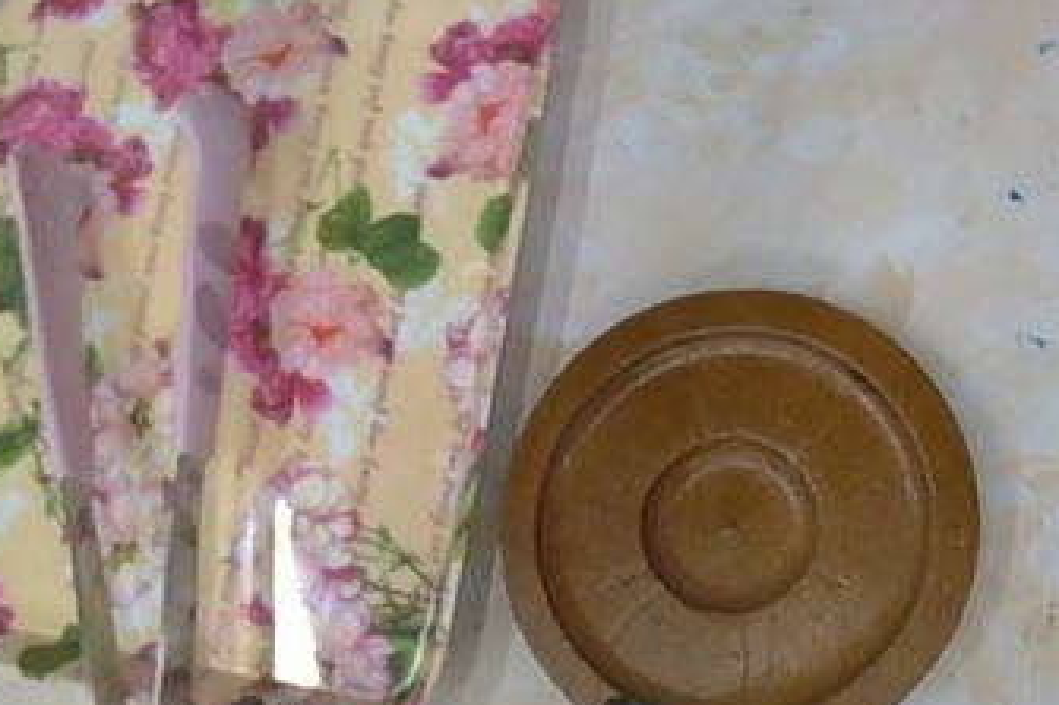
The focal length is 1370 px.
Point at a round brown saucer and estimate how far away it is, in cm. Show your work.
Position in the image: (738, 516)
Edge pixels: (518, 442), (966, 598)
Size in pixels = √((966 - 518)² + (598 - 442)²) = 474 px
Actual size ≈ 10.8 cm
Depth = focal length · actual size / size in pixels = 1370 · 10.8 / 474 = 31.2 cm
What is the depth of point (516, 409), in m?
0.343
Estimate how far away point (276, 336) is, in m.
0.367
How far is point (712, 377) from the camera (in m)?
0.319
